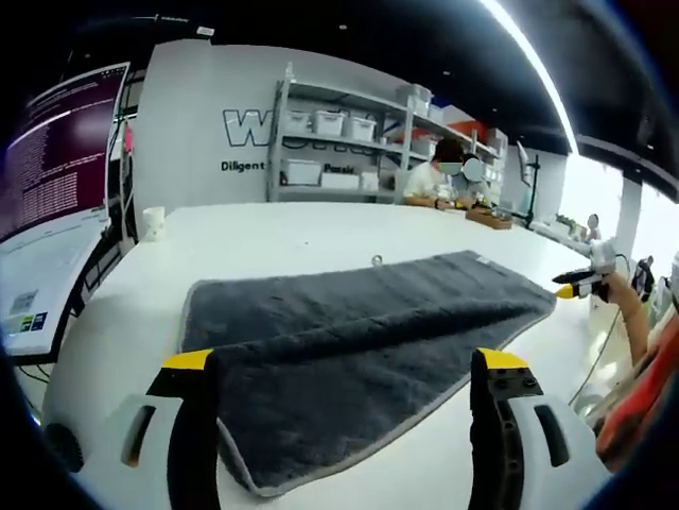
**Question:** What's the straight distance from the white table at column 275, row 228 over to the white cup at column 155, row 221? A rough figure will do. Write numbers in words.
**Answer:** Thirty-six centimetres

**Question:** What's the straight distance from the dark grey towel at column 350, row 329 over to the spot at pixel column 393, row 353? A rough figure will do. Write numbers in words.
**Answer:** Six centimetres

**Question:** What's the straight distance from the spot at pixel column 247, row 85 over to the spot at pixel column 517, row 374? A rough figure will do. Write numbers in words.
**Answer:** Three hundred centimetres

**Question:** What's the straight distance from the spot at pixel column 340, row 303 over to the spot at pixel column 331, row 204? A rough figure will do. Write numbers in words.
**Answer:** Eighty-six centimetres

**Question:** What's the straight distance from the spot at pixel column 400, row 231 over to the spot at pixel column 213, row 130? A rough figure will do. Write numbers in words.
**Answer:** Two hundred forty-four centimetres

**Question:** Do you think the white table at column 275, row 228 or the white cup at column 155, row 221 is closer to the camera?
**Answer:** The white cup

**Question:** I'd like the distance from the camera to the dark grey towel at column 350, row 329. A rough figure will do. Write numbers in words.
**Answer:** Twenty-five centimetres

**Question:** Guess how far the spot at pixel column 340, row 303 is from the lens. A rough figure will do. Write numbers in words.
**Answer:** Thirty-one centimetres

